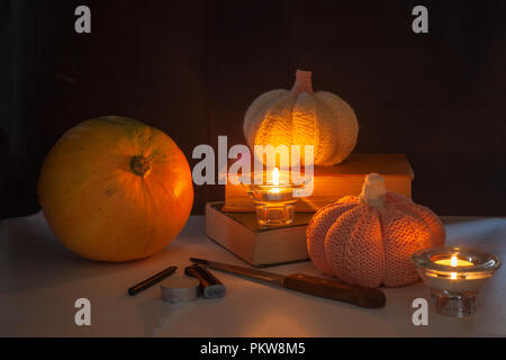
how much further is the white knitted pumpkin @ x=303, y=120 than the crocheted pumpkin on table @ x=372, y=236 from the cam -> The depth gap between the crocheted pumpkin on table @ x=372, y=236 and the farther white knitted pumpkin @ x=303, y=120 is 0.176 meters.
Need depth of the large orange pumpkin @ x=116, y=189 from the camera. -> The large orange pumpkin @ x=116, y=189 has a depth from the camera of 1.025 meters.
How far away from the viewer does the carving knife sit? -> The distance from the camera to the carving knife is 0.964 meters.
